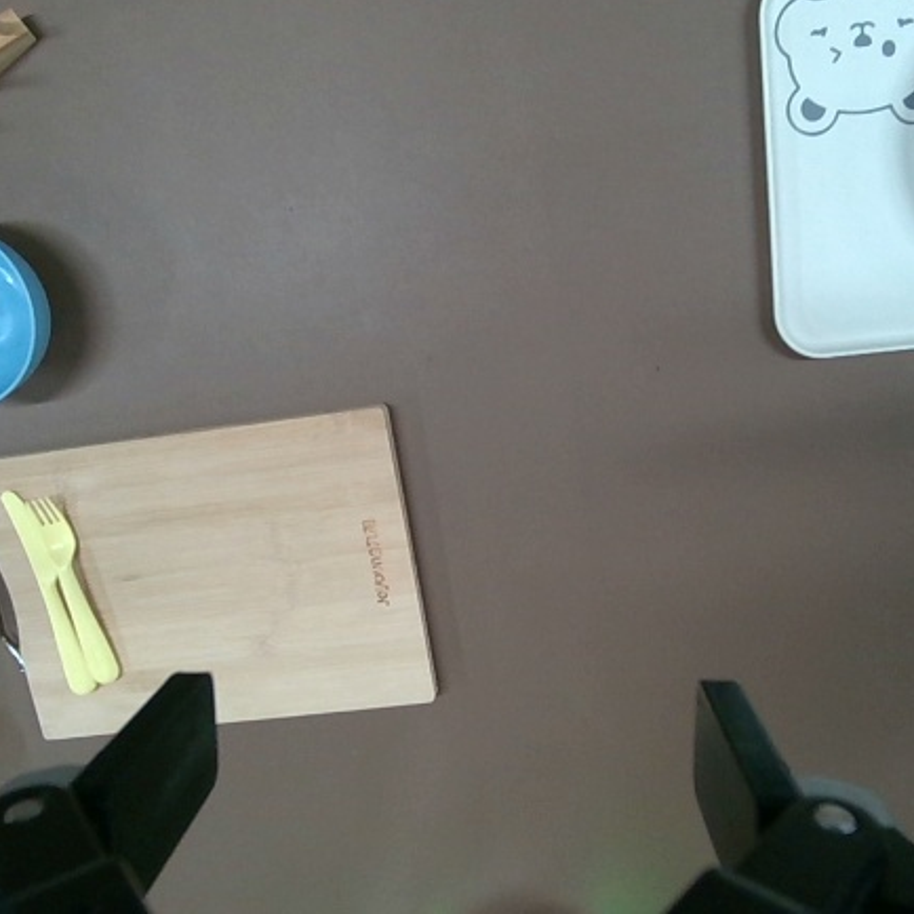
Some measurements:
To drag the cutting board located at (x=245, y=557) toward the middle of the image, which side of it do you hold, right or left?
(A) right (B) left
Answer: A
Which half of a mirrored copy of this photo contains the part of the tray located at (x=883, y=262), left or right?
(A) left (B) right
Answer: A
